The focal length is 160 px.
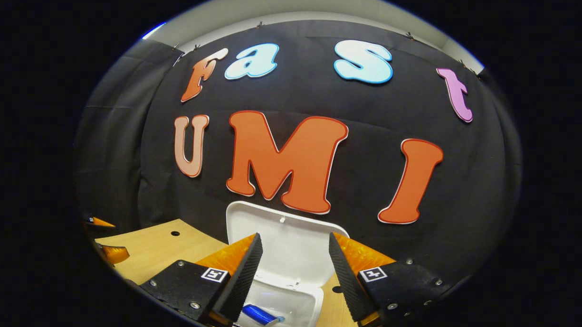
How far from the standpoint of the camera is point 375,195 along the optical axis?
0.338m

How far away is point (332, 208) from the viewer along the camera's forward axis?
0.372m

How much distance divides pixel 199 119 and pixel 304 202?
19.11 inches

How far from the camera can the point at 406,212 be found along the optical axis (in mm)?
312

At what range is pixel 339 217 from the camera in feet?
1.209

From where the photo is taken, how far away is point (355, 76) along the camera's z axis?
1.056 feet

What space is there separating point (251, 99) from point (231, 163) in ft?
0.734

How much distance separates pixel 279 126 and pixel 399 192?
0.359 meters

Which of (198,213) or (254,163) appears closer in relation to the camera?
(254,163)

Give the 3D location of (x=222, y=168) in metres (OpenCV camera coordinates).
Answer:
(-0.218, 0.014, 0.465)

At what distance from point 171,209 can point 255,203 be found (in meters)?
0.486

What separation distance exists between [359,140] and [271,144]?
217 mm

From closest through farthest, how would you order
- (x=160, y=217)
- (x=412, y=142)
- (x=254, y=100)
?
1. (x=412, y=142)
2. (x=254, y=100)
3. (x=160, y=217)

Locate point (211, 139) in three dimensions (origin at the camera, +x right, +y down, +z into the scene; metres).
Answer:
(-0.263, -0.097, 0.468)

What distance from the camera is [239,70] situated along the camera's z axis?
1.363 feet

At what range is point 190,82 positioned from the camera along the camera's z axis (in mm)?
503

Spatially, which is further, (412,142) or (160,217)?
(160,217)

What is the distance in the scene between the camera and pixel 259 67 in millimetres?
393

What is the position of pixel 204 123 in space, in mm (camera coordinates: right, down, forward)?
(-298, -169, 473)

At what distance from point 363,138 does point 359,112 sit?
73mm

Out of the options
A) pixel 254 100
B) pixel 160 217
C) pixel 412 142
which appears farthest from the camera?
pixel 160 217

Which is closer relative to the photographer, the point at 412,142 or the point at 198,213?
the point at 412,142

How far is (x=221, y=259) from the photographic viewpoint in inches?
3.27
